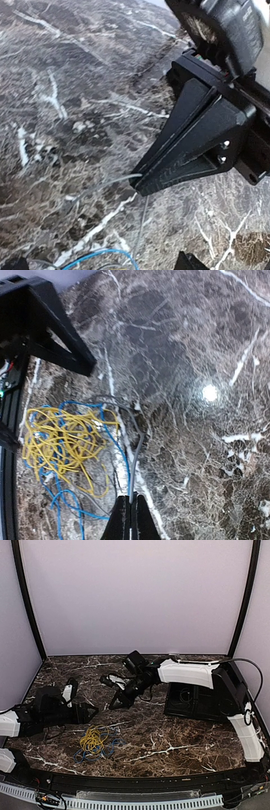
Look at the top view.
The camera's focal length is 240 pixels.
Along the camera's viewing axis, the surface at 144,264 is 22.5cm out.
Between the surface at 156,31 and the surface at 37,223, the one more in the foreground is the surface at 37,223.
As the crow flies, the surface at 37,223 to the surface at 133,78 is 26.0cm.
Out of the surface at 133,78 and the surface at 159,208, closest to the camera is the surface at 159,208.
Depth comparison of the surface at 121,59 and the surface at 229,251: the farther is the surface at 121,59.
